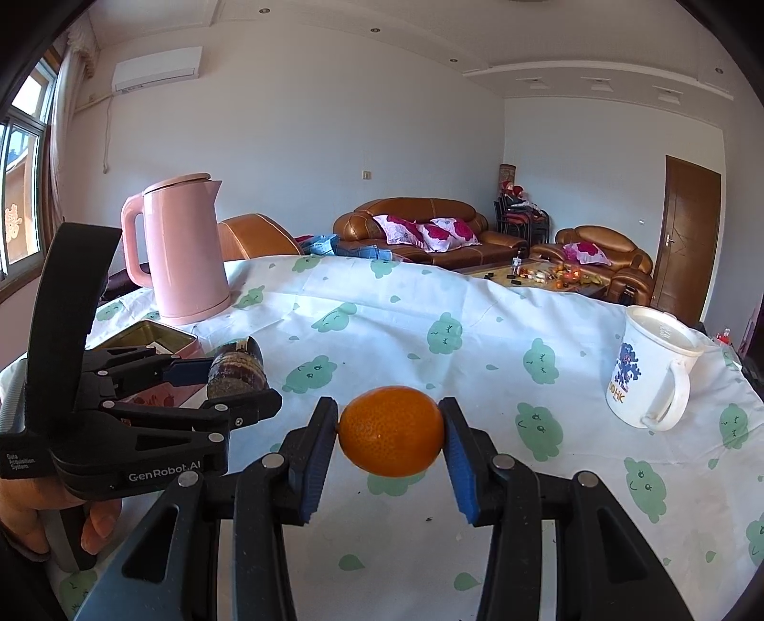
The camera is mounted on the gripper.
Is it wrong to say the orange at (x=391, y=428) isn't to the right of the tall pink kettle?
Yes.
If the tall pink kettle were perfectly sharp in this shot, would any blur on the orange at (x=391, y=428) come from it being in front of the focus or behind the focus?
In front of the focus.
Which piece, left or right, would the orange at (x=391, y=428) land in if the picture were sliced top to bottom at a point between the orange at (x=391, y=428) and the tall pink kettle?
Right.
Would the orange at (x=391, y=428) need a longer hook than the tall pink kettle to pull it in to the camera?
No.
